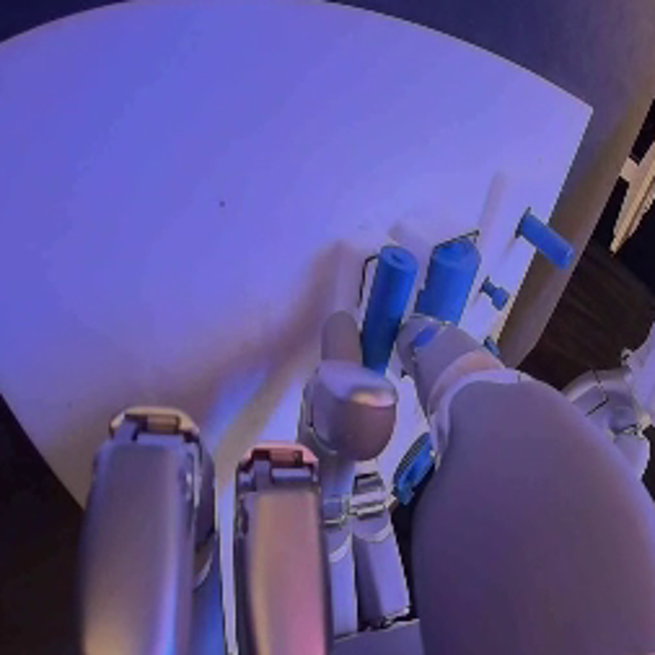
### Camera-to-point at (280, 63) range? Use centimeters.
Its depth is about 8.4 cm.

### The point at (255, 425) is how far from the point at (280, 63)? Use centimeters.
It comes to 10.8 cm.

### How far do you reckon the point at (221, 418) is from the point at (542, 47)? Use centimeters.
I get 21.7 cm.

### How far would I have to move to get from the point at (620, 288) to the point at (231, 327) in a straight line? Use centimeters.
approx 251.3 cm

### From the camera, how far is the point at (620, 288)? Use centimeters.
Maybe 174.9 cm.

